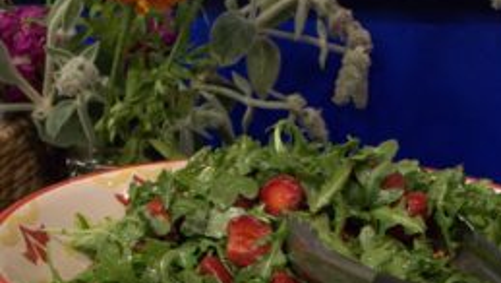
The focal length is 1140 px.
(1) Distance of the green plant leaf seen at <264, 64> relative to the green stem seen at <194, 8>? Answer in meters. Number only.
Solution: 0.090
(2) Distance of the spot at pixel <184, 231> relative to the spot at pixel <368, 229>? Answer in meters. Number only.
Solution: 0.100
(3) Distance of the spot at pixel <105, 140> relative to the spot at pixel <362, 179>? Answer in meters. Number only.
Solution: 0.322
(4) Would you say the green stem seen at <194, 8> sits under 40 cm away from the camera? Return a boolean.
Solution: False
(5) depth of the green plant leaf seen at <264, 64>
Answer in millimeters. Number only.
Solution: 928
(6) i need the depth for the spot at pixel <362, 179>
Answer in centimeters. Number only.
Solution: 62.6
